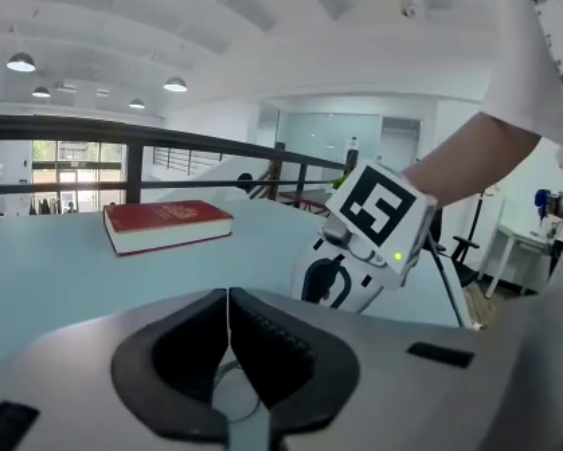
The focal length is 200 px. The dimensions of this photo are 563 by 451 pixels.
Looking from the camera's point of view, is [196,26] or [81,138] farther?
[196,26]

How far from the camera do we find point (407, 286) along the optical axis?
410mm

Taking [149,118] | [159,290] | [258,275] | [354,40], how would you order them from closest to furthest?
[159,290], [258,275], [354,40], [149,118]

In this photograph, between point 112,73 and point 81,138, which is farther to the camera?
point 112,73

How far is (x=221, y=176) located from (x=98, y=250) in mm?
3268

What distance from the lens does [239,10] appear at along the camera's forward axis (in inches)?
101.19

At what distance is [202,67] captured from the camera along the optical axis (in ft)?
14.98

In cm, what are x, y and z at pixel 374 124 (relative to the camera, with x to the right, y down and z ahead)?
(242.6, -241.9, 467.7)

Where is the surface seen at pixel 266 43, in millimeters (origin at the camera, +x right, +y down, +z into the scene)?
(-100, -4136, 3574)

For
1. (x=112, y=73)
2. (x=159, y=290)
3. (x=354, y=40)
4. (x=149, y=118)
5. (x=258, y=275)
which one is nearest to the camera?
(x=159, y=290)

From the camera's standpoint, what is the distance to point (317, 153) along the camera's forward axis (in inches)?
210.74

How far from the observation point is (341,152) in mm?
5109

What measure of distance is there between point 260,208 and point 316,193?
96.7cm

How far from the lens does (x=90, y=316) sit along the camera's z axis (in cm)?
16.1

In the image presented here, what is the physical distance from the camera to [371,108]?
4.38 m

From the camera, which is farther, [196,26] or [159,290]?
[196,26]

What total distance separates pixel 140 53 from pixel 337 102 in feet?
17.49

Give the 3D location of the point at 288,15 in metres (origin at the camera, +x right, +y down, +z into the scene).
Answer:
(0.430, -4.178, 2.882)

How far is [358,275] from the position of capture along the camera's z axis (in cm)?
21.6

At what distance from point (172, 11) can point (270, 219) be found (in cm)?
506.1

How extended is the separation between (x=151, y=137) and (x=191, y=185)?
32.1cm

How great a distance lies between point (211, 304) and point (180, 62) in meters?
6.83

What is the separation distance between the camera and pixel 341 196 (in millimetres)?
200
